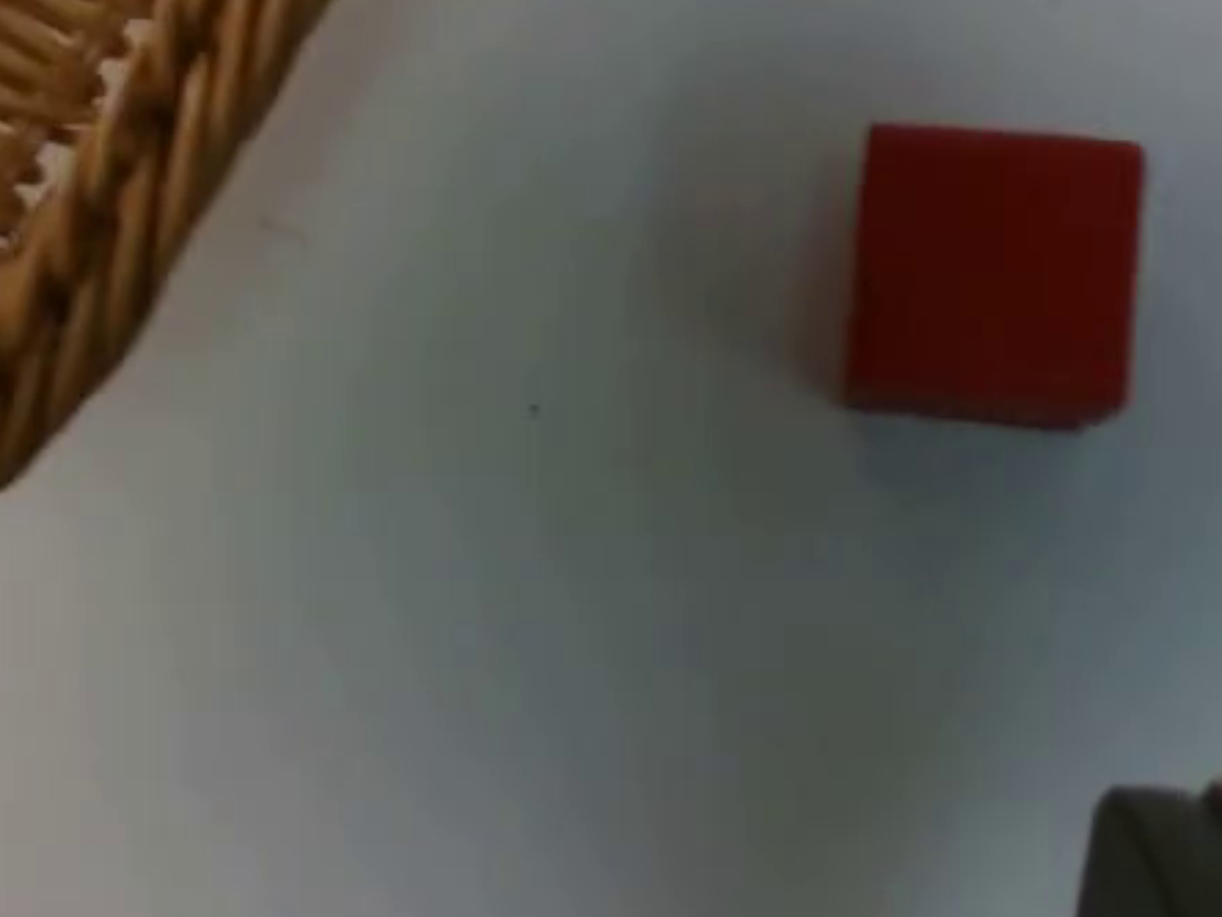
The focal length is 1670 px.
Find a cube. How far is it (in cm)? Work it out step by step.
Position in the image: (994, 271)
Endpoints: (856, 267), (1134, 288)
Span in pixels = √((1134 − 856)² + (288 − 267)²) = 279 px
Actual span ≈ 4.8 cm
Depth = focal length × actual span ÷ span in pixels = 1670 × 4.8 ÷ 279 = 28.7 cm
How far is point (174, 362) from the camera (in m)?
0.371
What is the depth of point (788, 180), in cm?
35.9
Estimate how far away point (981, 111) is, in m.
0.356
